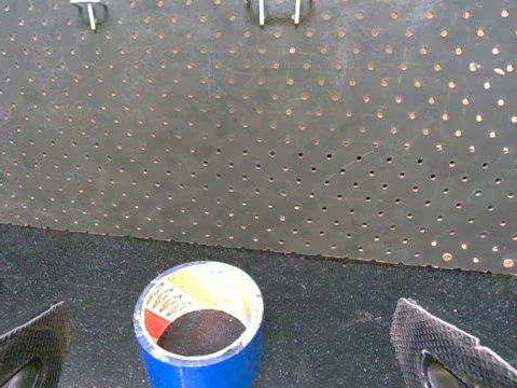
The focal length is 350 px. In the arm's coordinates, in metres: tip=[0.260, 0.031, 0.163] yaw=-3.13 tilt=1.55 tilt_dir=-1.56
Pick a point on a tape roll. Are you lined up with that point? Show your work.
Tape roll: at (199, 316)
Where the gripper would land if lowered vertically: below the picture
Error right in the picture ~ -0.033 m
Error up in the picture ~ 0.137 m
Picture right, in the arm's axes = (cos(yaw), sin(yaw)) = (cos(-3.13), sin(-3.13)) = (-1.000, -0.012)
Picture up, in the arm's axes = (-sin(yaw), cos(yaw)) = (0.012, -1.000)
Move = error right * picture right + error up * picture up = -0.033 * (-1.000, -0.012) + 0.137 * (0.012, -1.000) = (0.035, -0.137) m
Target = tip + move = (0.260, 0.031) + (0.035, -0.137) = (0.295, -0.106) m
Length of the move = sqrt(0.035**2 + (-0.137)**2) = 0.141 m
Lined up (within 0.02 m)? 0.141 >= 0.02, so no
